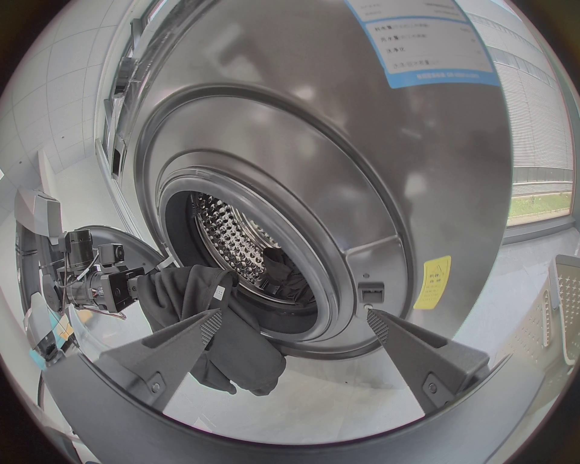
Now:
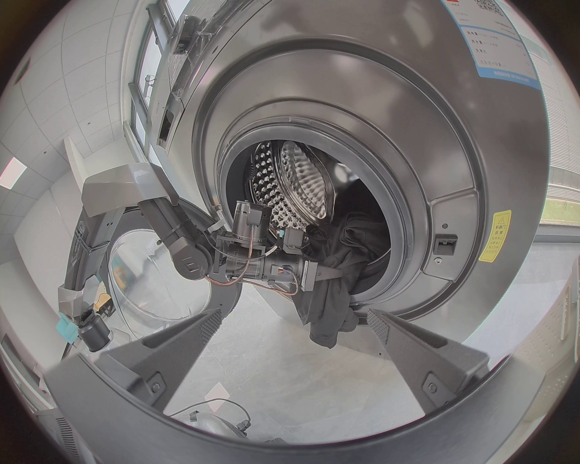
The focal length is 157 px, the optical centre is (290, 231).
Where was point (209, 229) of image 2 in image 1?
[158, 267]
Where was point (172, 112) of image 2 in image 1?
[119, 151]
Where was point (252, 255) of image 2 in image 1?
moved
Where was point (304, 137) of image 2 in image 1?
[210, 190]
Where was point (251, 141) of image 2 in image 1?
[174, 190]
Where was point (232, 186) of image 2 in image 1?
[174, 226]
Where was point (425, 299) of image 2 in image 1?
[367, 338]
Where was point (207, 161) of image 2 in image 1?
[149, 201]
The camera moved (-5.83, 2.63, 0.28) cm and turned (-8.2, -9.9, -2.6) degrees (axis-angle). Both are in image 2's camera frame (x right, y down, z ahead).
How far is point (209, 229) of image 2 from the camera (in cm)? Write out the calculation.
Same point in image 1: (158, 267)
Lens distortion: too large to triangulate
Depth by eye ~ 31.9 cm
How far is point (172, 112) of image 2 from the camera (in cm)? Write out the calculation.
Same point in image 1: (119, 151)
Lens distortion: too large to triangulate
Depth by eye ~ 18.7 cm
